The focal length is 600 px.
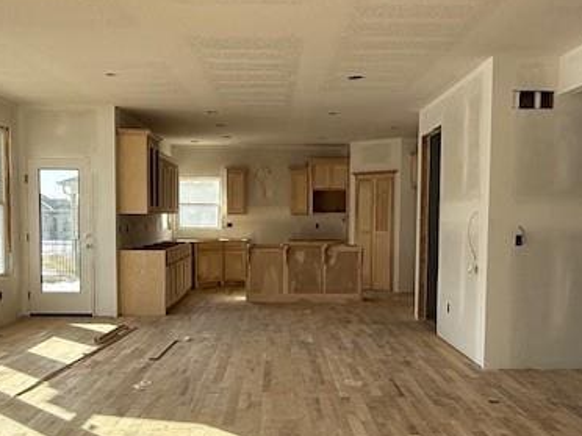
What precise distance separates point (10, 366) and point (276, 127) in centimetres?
549

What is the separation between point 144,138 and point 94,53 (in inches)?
110

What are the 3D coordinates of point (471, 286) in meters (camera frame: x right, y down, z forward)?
(1.72, 0.66, 5.69)

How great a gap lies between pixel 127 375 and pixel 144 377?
16 cm

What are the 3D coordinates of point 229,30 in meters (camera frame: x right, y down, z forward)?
(-0.45, -1.36, 4.45)

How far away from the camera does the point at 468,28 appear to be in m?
4.41

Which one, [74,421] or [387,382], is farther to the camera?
[387,382]

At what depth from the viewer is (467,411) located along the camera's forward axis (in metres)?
4.05

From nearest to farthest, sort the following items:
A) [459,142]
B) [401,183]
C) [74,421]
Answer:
1. [74,421]
2. [459,142]
3. [401,183]

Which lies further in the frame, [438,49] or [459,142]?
[459,142]

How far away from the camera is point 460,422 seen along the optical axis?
3837mm

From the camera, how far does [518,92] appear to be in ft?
17.3

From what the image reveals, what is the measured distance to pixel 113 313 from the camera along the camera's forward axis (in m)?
7.72

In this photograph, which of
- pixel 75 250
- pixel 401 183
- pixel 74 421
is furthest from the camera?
pixel 401 183

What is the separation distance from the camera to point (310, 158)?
12.0m

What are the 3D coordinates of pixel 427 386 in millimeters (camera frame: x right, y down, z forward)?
(1083, 1339, 4665)

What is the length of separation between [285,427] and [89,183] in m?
5.07

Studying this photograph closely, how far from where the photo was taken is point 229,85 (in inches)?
248

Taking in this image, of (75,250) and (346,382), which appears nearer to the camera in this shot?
(346,382)

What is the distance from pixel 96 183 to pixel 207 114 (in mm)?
1740

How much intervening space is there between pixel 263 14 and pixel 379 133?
6.22 metres

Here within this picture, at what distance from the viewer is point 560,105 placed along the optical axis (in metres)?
5.29

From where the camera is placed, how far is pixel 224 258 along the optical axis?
37.3ft
